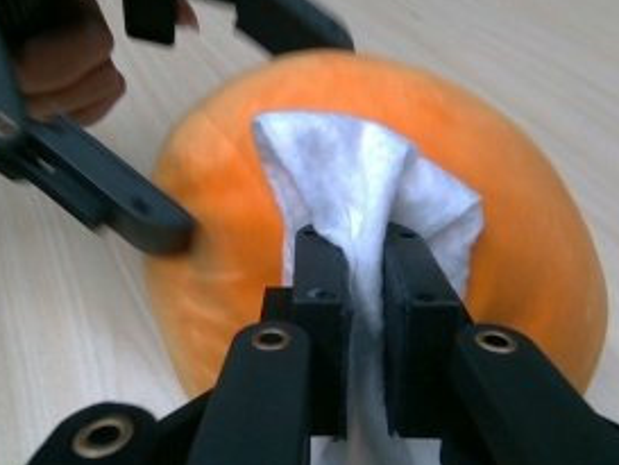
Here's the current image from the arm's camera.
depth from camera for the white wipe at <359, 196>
It's about 97 millimeters away.
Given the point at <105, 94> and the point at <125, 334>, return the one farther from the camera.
The point at <125, 334>, I'd say.
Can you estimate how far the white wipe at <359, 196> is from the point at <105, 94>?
Looks like 131 millimeters.
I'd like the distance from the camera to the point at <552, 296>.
114 millimeters.
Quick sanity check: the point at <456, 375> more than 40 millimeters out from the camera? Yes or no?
yes
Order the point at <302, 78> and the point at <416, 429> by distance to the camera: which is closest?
the point at <416, 429>
